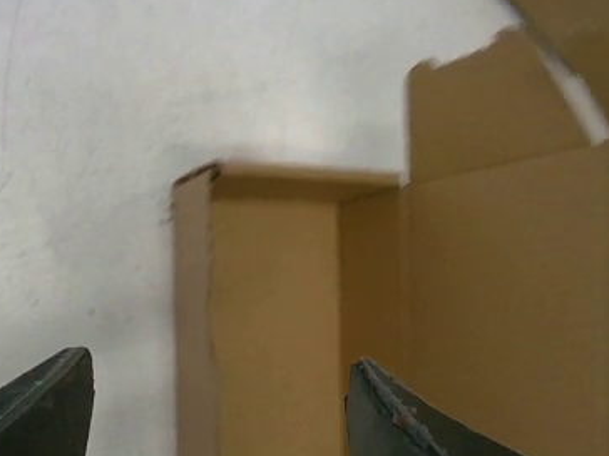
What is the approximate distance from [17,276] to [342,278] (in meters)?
0.157

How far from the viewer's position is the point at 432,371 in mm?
283

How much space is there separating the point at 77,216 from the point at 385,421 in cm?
20.4

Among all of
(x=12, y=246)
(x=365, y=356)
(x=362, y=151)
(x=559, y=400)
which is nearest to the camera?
(x=559, y=400)

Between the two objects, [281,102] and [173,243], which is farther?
[281,102]

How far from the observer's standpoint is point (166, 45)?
30.5cm

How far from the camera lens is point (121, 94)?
11.45 inches

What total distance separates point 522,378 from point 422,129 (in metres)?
0.108

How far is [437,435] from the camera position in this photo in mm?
95

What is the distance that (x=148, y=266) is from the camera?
0.945ft

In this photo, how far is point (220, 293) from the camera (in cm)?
30.4

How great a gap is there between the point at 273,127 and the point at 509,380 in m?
0.161

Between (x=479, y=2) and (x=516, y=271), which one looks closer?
(x=516, y=271)

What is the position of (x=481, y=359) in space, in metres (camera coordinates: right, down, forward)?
(0.069, 0.052, 0.263)

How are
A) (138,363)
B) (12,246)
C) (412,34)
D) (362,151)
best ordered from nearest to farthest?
(12,246), (138,363), (362,151), (412,34)

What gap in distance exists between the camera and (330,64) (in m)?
0.351

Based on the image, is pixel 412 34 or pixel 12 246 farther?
pixel 412 34

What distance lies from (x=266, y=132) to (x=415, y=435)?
0.247 metres

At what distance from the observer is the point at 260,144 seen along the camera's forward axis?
32.4 centimetres

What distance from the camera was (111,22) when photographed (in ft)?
0.959

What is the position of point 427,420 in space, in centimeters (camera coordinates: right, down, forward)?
(1.9, 3.0, 10.2)

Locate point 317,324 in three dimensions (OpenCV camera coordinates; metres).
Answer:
(0.006, 0.049, 0.329)

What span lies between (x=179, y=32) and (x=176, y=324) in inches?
5.30
